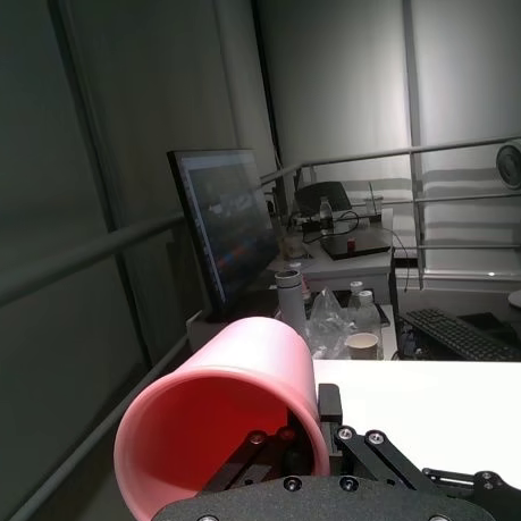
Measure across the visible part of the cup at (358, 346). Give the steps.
Real size: about 6.8 cm
Edge pixels: (346, 346), (377, 346)
Size in the image = 377 - 346 = 31 px
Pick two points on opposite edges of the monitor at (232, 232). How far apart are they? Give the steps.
Real size: about 34.7 cm
Edge pixels: (209, 151), (247, 285)
Size in the image = sqrt((247 - 209)^2 + (285 - 151)^2) = 139 px
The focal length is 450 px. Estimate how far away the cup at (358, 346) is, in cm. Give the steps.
Depth = focal length * real size / size in the image = 450 * 6.8 / 31 = 98.7 cm
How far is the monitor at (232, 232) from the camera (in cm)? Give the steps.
Depth = focal length * real size / size in the image = 450 * 34.7 / 139 = 112.3 cm
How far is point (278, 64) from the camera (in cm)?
298.7
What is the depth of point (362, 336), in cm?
102.5
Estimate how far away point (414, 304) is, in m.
2.83
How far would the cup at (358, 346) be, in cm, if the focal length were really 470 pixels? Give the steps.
Depth = focal length * real size / size in the image = 470 * 6.8 / 31 = 103.1 cm
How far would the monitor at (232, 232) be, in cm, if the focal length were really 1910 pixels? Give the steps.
Depth = focal length * real size / size in the image = 1910 * 34.7 / 139 = 476.8 cm
